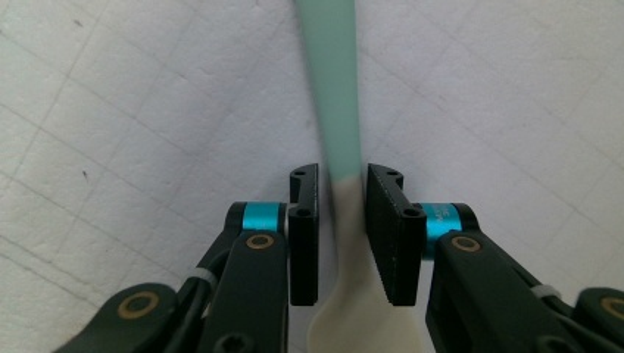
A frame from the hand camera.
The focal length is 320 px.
Question: Range to the spatula located at <336, 88>?
Answer: 102 millimetres

Question: The spot at <527, 30> — depth?
Answer: 103 millimetres

Question: Less than 80 millimetres between the lens and the spot at <605, 187>? Return a boolean.
Answer: false

Question: Depth of the spot at <421, 174> from the viewer?
Answer: 110 millimetres

Question: camera to the spot at <96, 308> distance pls
Answer: 115 millimetres

Question: camera to the spot at <99, 259> distance pls
Answer: 112 millimetres

Question: Using depth, how far is the spot at <96, 308> from the spot at <596, 156>?
Answer: 186 millimetres

